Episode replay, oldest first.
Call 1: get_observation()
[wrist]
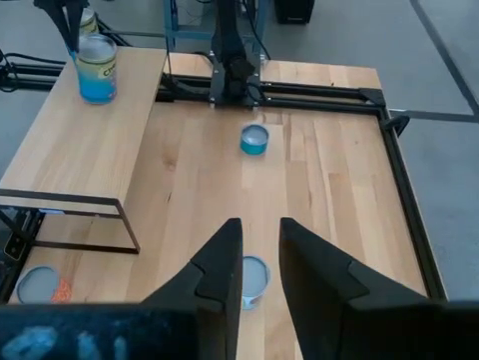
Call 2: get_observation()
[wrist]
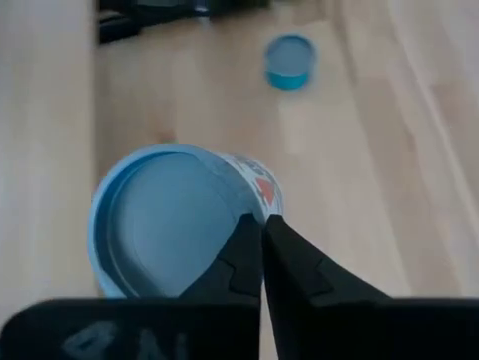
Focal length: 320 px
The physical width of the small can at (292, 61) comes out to 6.2cm.
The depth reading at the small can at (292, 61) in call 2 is 40.6cm.
